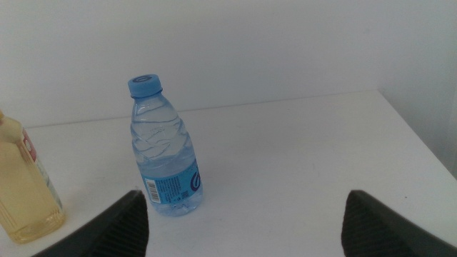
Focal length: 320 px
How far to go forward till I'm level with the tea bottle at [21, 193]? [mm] 211 millimeters
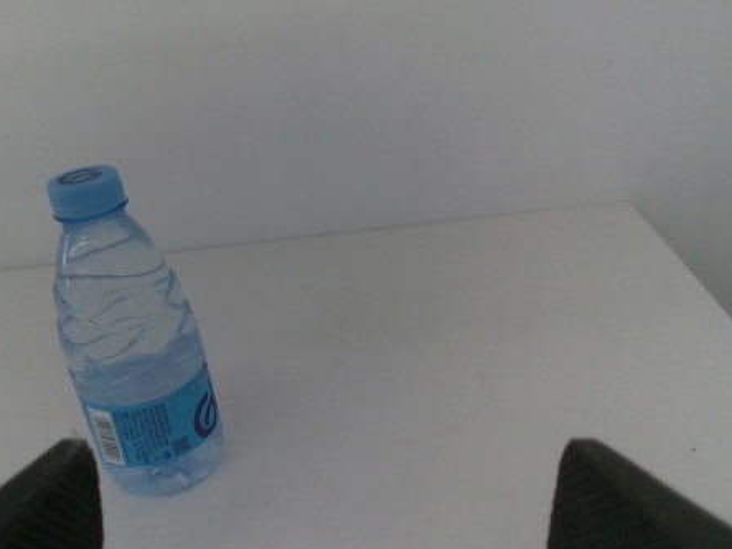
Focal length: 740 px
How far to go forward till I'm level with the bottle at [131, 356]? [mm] 212 millimeters
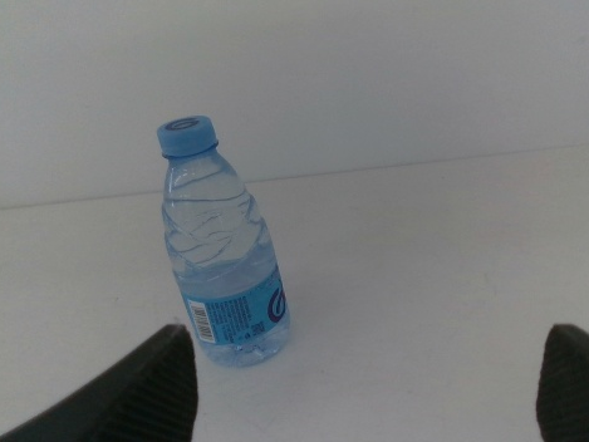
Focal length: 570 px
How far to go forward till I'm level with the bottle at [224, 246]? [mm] 214 millimeters
